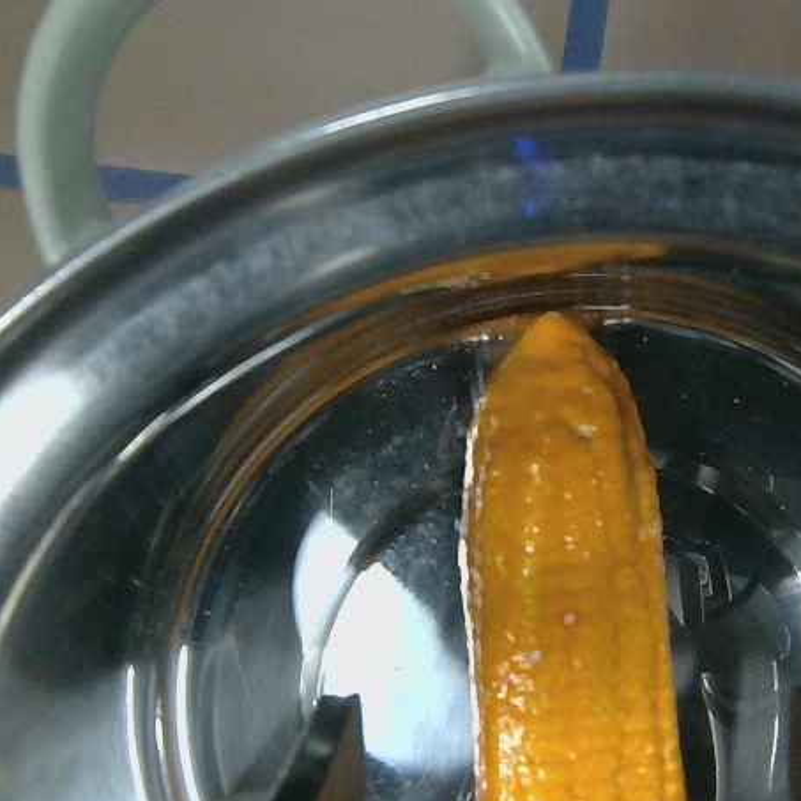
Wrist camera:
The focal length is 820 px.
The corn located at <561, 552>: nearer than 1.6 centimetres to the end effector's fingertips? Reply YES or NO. NO
